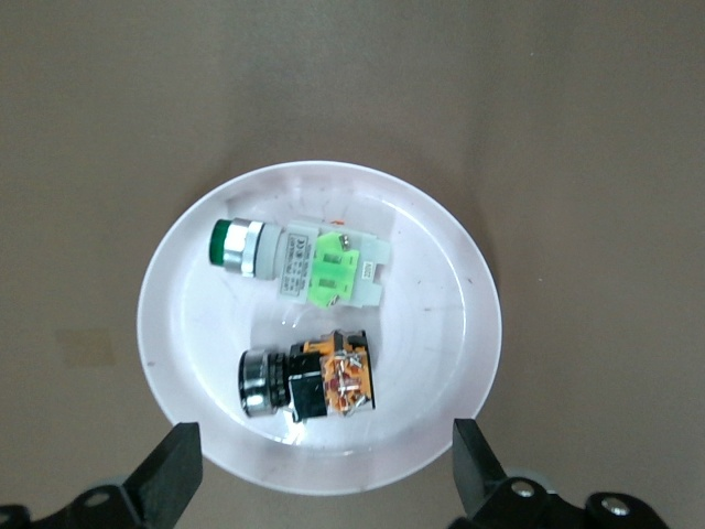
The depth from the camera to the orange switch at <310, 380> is 21.3 centimetres.
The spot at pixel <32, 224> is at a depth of 22.0 centimetres.
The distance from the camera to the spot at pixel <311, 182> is 21.1 centimetres.
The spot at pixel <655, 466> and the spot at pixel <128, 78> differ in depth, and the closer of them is the spot at pixel <128, 78>.
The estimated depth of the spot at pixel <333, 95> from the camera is 20.5 centimetres.
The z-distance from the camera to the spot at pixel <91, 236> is 22.2 centimetres.
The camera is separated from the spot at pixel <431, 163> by 21.4 centimetres.
